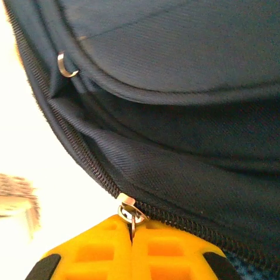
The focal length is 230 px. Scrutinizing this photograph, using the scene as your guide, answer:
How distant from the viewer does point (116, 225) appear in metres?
0.081

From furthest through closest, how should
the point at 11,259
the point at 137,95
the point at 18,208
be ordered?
the point at 11,259 > the point at 18,208 > the point at 137,95

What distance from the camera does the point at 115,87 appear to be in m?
0.138

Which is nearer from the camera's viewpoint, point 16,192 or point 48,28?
point 48,28

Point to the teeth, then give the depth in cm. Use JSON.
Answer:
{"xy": [83, 150], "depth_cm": 12.2}

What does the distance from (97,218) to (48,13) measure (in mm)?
163

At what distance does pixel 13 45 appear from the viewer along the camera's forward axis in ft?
0.659

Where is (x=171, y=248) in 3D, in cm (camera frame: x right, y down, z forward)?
(1.0, 3.4, 7.3)

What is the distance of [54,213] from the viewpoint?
0.212 meters

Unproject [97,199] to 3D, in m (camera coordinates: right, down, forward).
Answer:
(-0.037, 0.052, 0.195)

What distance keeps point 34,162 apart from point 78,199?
0.056m

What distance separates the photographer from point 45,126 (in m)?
0.202

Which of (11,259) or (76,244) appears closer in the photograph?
(76,244)

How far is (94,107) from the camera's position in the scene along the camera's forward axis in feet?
0.471

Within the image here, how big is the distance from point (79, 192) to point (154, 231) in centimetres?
13.8

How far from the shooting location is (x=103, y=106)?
0.144 metres

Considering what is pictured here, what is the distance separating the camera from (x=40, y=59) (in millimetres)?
146

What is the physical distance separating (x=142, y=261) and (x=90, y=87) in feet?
0.368
